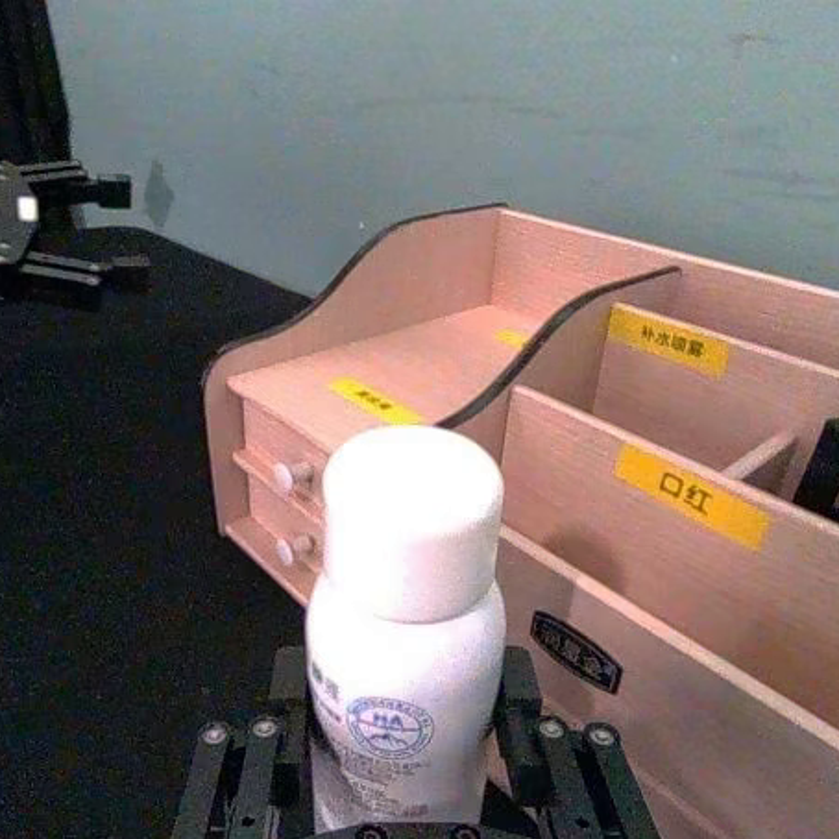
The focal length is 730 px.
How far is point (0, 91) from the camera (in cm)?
85.0
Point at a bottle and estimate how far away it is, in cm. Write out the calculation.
Position in the image: (403, 632)
Edges: (305, 629), (503, 627)
Size in the image = √((503 - 305)² + (629 - 627)²) = 198 px
Actual size ≈ 3.8 cm
Depth = focal length × actual size / size in the image = 730 × 3.8 / 198 = 14.0 cm
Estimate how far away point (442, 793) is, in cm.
14.6
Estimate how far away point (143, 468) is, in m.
0.406
